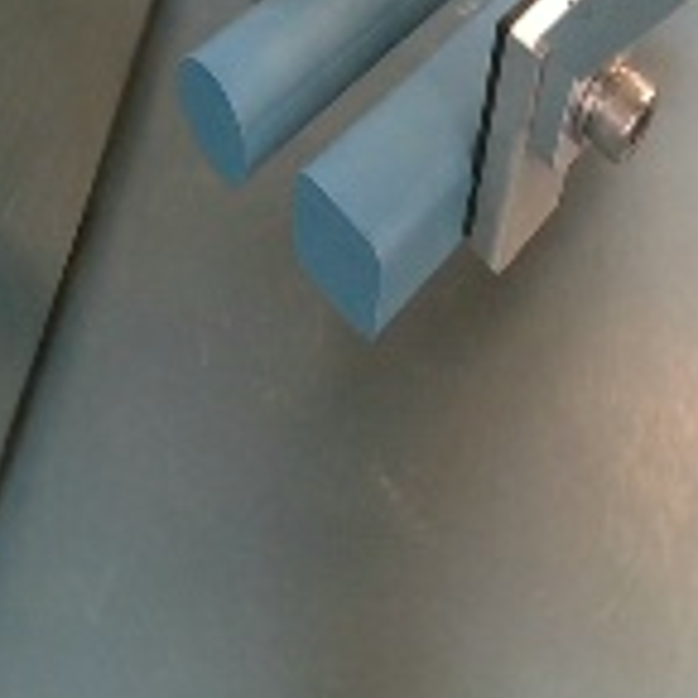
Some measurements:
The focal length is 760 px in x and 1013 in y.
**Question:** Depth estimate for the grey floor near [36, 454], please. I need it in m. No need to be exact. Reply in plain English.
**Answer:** From the lens, the grey floor near [36, 454] is about 0.18m away.

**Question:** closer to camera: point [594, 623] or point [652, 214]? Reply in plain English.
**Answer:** Of point [594, 623] and point [652, 214], the one in front from the camera's view is point [594, 623].

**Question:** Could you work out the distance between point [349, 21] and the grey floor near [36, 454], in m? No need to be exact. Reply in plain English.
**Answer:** The real-world distance between point [349, 21] and the grey floor near [36, 454] is approximately 0.11m.

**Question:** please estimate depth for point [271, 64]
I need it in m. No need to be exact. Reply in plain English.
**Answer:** Point [271, 64] sits 0.14m from the camera.

